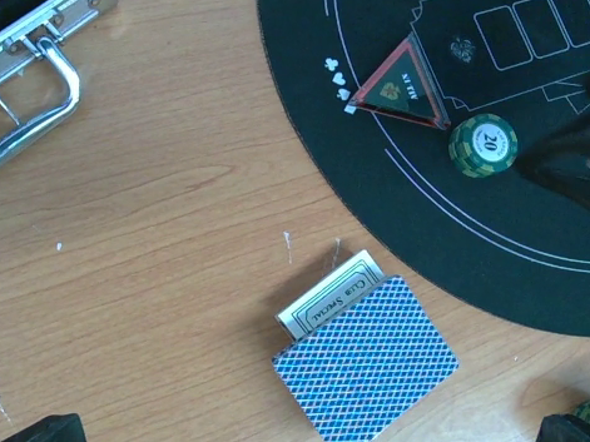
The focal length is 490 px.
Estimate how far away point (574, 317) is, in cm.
33.2
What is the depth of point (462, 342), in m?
0.31
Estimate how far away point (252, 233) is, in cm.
29.5
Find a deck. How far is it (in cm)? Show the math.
Position in the image: (368, 364)
Edge pixels: (305, 412), (431, 324)
Apparent size = sqrt((431 - 305)**2 + (412 - 324)**2) = 154 px
Real size ~ 8.4 cm
Depth = focal length * real size / apparent size = 490 * 8.4 / 154 = 26.7 cm
